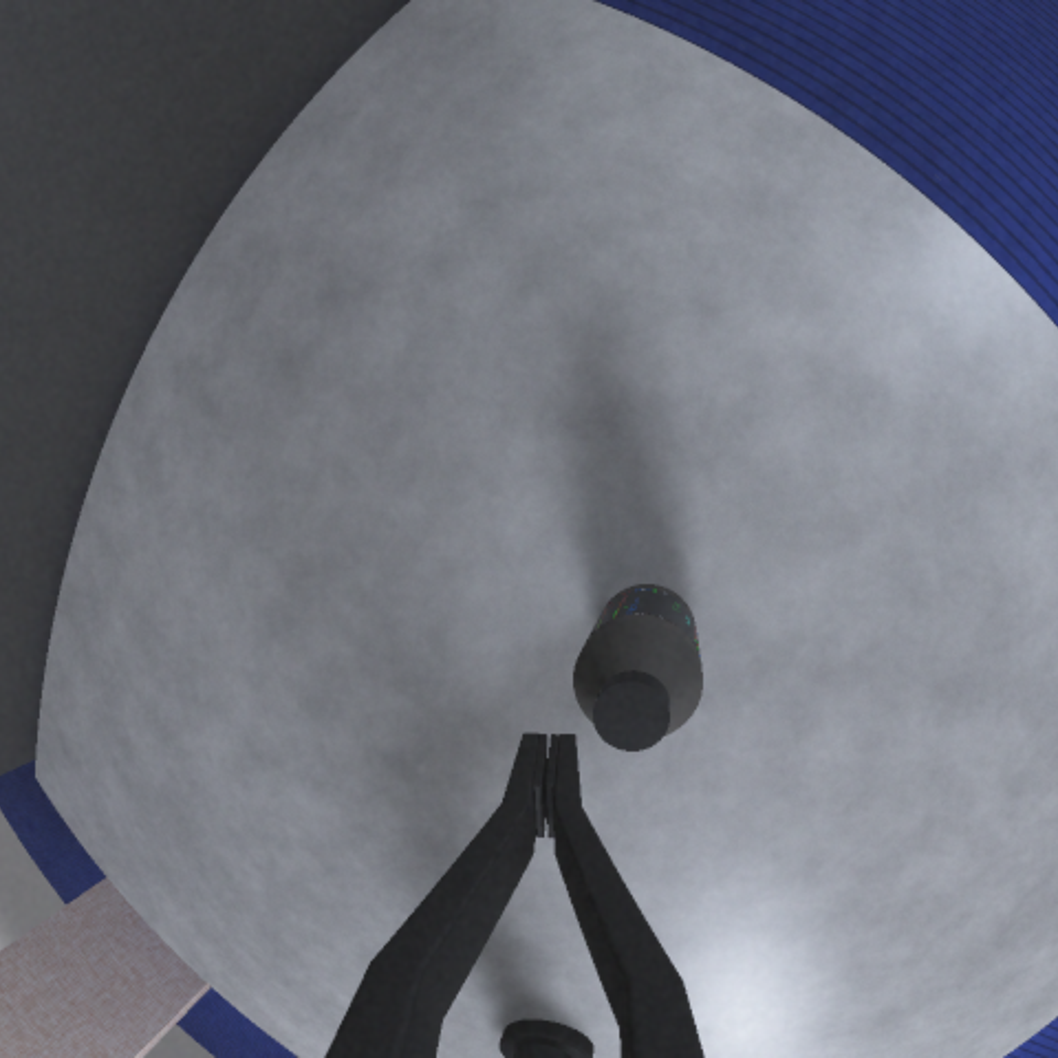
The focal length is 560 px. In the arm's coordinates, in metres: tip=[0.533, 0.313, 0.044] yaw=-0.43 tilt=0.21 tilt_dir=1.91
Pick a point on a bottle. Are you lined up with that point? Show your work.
Bottle: pixel (640, 668)
Spot straight below the gripper: (594, 661)
Offset right in the image ≈ 0.020 m
Offset up in the image ≈ 0.002 m
Image right, in the arm's axes = (cos(yaw), sin(yaw)) = (cos(-0.43), sin(-0.43)) = (0.909, -0.417)
Image up, in the arm's axes = (-sin(yaw), cos(yaw)) = (0.417, 0.909)
Move = offset right · image right + offset up · image up = 0.020 · (0.909, -0.417) + 0.002 · (0.417, 0.909) = (0.019, -0.007) m
Goal = tip + move = (0.533, 0.313) + (0.019, -0.007) = (0.552, 0.306) m
Length of the move = √(0.019² + (-0.007)²) = 0.02025 m
Lined up (within 0.02 m)? 0.02025 ≥ 0.02, so no
